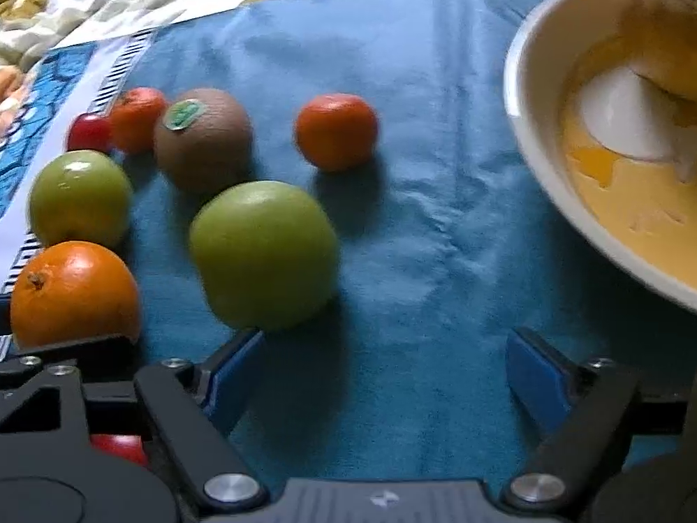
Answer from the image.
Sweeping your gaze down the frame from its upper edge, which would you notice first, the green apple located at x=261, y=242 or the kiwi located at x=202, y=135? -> the kiwi
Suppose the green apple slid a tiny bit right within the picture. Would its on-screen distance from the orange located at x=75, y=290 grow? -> yes
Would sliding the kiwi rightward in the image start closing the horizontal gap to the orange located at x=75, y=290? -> no
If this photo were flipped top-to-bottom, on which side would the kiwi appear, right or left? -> left
